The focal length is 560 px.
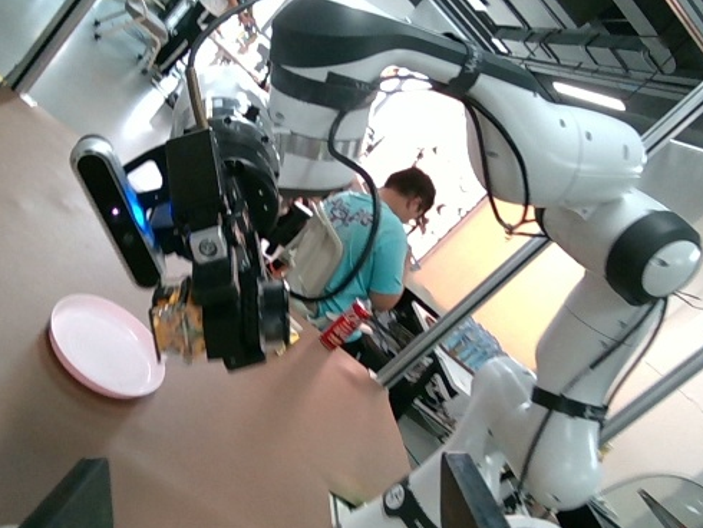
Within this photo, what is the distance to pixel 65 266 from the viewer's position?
0.884 metres

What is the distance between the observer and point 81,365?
0.737m

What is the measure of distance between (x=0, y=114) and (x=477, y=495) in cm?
128.0

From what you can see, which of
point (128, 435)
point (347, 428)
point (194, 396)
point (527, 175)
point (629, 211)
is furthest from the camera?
point (347, 428)

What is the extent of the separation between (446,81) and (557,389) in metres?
0.453

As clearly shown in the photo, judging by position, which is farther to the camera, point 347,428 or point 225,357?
point 347,428

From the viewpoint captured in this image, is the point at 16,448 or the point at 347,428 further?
the point at 347,428

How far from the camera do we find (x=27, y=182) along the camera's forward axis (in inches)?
38.78

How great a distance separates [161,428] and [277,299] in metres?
0.462

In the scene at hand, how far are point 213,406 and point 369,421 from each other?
550 millimetres

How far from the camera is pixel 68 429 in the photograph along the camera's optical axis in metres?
0.650

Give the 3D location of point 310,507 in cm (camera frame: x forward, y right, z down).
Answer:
(91.3, -6.8, 39.9)

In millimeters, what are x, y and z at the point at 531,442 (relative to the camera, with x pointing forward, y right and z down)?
(777, 244, 243)

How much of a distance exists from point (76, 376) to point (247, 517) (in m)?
0.308

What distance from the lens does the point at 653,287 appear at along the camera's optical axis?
0.622m

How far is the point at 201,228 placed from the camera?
0.391 meters

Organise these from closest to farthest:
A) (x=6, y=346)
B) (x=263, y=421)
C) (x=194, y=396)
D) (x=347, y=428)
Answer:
1. (x=6, y=346)
2. (x=194, y=396)
3. (x=263, y=421)
4. (x=347, y=428)

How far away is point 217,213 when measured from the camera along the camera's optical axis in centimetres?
39.3

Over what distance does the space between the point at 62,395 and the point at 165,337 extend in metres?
0.357

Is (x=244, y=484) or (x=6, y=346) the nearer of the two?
(x=6, y=346)

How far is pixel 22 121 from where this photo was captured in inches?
45.11

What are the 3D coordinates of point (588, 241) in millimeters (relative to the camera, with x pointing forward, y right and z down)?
(649, 269, -25)

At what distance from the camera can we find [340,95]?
0.502m
